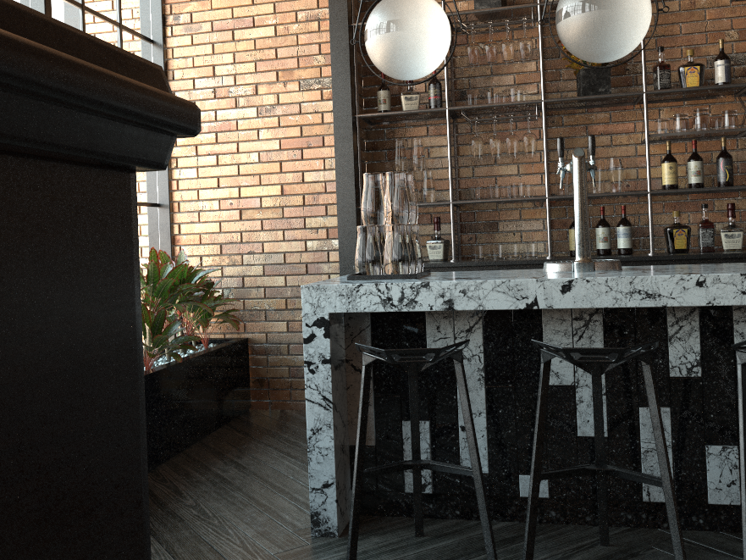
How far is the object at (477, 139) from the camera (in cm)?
457.9
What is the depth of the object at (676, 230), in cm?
439.9
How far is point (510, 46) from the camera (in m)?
4.65
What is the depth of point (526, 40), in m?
4.46
